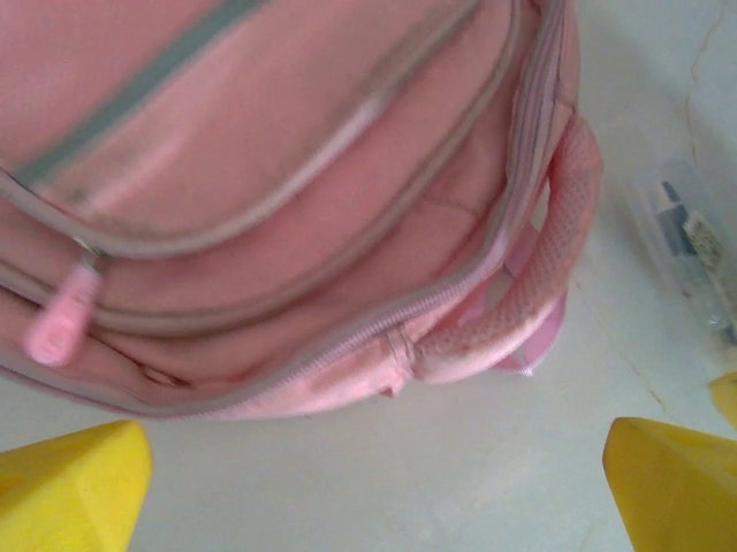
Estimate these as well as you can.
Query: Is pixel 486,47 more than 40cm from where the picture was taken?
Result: no
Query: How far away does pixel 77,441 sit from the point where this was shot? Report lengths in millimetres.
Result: about 83mm
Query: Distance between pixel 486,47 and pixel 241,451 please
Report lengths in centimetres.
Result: about 20.3cm
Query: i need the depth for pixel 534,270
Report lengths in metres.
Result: about 0.174m
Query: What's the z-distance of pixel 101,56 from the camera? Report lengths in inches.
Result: about 5.7in
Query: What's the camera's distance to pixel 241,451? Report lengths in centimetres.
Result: about 19.4cm
